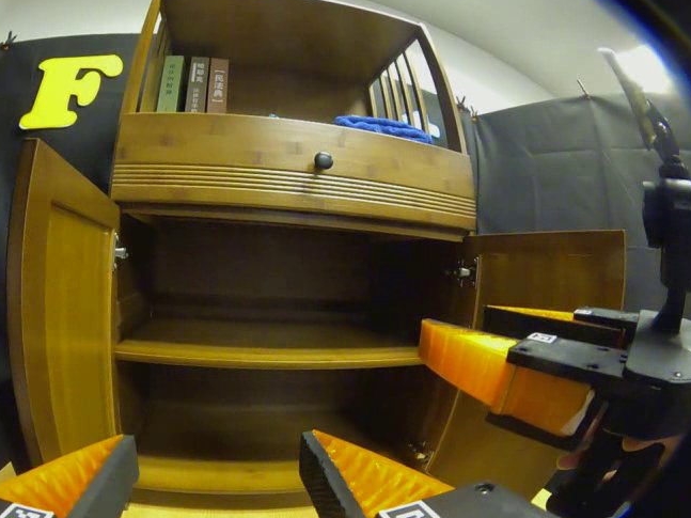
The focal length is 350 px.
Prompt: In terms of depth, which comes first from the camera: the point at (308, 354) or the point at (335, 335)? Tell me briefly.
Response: the point at (308, 354)

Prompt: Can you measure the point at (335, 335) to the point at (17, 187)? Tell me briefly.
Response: About 0.614 m apart.

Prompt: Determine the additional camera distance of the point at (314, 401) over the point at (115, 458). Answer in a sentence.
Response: That's about 0.787 m.

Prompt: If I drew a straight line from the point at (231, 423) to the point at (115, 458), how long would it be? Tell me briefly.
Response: 0.753 m

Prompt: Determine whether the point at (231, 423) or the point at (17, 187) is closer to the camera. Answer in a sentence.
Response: The point at (17, 187) is nearer.

